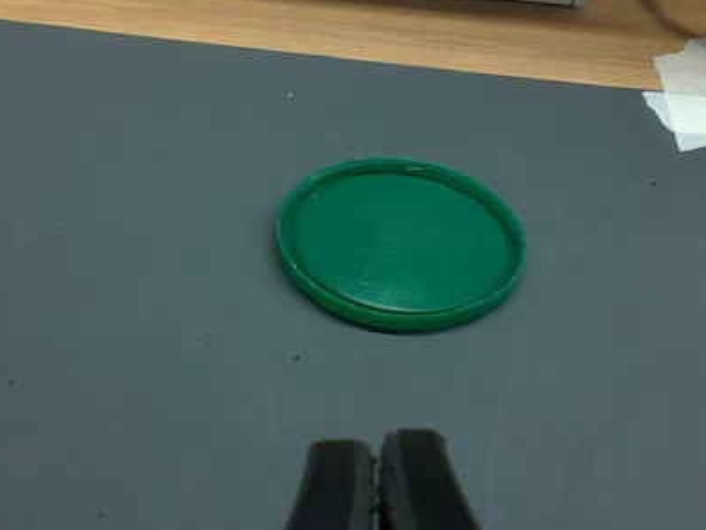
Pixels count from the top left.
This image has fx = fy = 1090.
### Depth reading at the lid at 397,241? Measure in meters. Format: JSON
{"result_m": 0.389}

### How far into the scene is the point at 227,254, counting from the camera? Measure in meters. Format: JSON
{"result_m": 0.381}

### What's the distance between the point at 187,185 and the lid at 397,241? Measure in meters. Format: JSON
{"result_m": 0.083}

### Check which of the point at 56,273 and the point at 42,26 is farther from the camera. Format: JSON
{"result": "point at 42,26"}

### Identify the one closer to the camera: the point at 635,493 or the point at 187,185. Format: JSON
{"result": "point at 635,493"}

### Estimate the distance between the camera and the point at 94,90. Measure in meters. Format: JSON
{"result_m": 0.452}

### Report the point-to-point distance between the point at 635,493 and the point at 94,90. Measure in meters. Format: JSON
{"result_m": 0.269}

